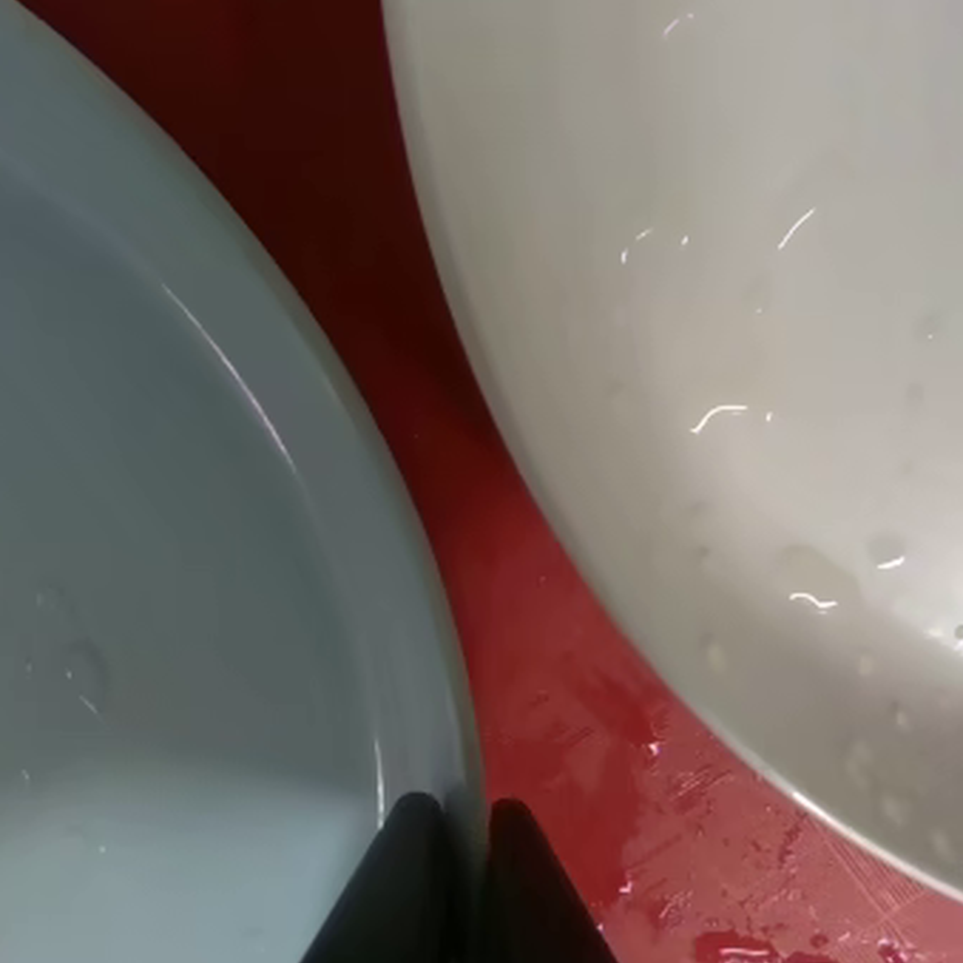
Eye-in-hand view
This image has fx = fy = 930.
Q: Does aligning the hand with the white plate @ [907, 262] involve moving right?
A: yes
